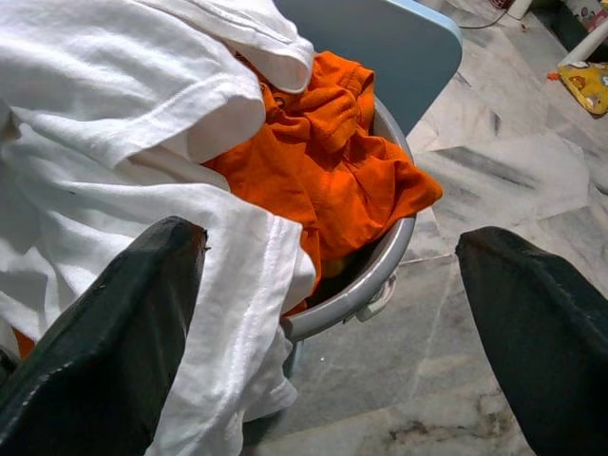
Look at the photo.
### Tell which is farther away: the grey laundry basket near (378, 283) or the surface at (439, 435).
the surface at (439, 435)

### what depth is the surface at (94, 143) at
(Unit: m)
0.185 metres

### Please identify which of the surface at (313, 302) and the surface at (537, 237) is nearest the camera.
the surface at (313, 302)

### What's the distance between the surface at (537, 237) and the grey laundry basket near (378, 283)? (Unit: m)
0.981 metres

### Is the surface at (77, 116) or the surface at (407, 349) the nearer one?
the surface at (77, 116)

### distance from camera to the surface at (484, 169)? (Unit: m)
1.147 metres

